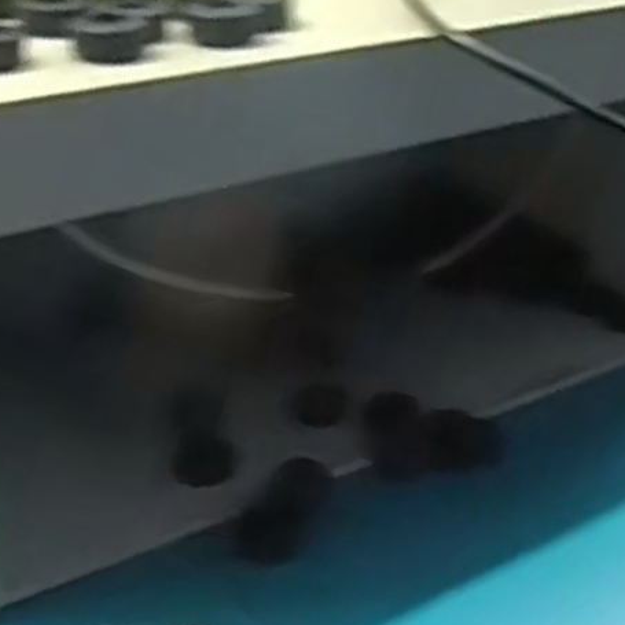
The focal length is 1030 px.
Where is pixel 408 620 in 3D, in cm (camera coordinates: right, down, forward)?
(5.5, 17.5, 57.6)

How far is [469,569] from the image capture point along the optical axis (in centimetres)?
62.4

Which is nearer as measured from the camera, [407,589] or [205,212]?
[407,589]

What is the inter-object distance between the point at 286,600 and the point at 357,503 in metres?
0.107

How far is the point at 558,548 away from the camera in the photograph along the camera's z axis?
649mm

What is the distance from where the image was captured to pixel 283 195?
2.445 feet

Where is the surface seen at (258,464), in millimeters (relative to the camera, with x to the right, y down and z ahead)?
(-35, 101, 676)

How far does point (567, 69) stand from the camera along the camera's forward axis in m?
0.733

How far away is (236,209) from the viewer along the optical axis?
29.13 inches

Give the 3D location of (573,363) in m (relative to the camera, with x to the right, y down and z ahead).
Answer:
(0.206, 0.040, 0.811)

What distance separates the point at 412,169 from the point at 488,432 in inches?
7.78

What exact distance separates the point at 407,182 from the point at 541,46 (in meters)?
0.131

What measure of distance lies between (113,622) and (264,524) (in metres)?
0.111

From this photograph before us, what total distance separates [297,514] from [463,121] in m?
0.256

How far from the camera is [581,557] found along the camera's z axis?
64.1 cm

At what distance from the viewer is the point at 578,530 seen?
2.177 ft

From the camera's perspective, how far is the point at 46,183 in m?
0.507

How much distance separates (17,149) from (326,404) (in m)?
0.307

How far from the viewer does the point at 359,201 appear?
2.481 feet
